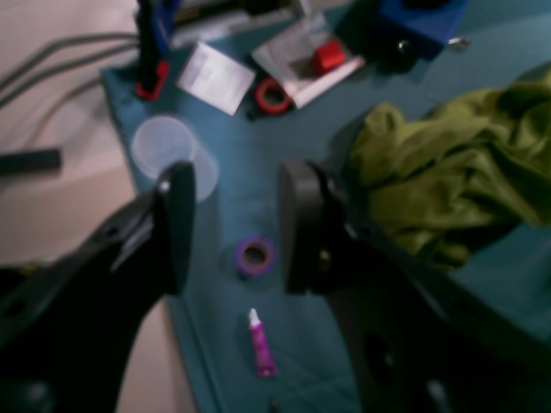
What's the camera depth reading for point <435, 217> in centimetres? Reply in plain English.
About 36.6 centimeters.

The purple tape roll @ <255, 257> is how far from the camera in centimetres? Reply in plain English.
41.5 centimeters.

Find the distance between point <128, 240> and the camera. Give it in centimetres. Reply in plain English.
That's 7.9 centimeters.

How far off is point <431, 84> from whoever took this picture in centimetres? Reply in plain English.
Maybe 47.0 centimeters.

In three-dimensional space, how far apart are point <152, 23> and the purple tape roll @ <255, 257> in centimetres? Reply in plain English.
My estimate is 31.4 centimeters.

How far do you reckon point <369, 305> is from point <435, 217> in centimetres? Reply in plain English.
roughly 32.5 centimeters

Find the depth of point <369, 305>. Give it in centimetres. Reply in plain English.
It's roughly 8.0 centimeters from the lens.

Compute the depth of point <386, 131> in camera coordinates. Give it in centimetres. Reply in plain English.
Maybe 41.2 centimeters.

